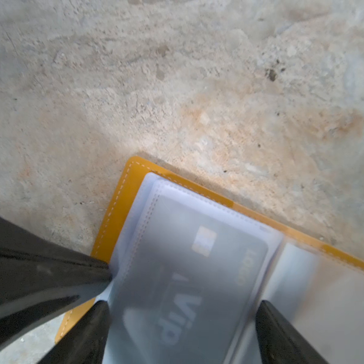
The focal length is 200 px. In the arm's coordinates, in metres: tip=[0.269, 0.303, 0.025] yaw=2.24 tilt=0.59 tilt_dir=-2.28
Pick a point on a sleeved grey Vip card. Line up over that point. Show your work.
Sleeved grey Vip card: pixel (182, 252)
Going straight down, the gripper lands at: (176, 311)
Error right in the picture ≈ 0.003 m
Error up in the picture ≈ 0.026 m
Picture right, in the arm's axes = (cos(yaw), sin(yaw)) = (cos(2.24), sin(2.24)) = (-0.620, 0.784)
Picture up, in the arm's axes = (-sin(yaw), cos(yaw)) = (-0.784, -0.620)
Move = error right · picture right + error up · picture up = 0.003 · (-0.620, 0.784) + 0.026 · (-0.784, -0.620) = (-0.022, -0.014) m
Goal = tip + move = (0.269, 0.303) + (-0.022, -0.014) = (0.247, 0.289) m
Distance to move = √((-0.022)² + (-0.014)²) = 0.026 m
Lined up before the move (within 0.02 m)? 0.026 ≥ 0.02, so no
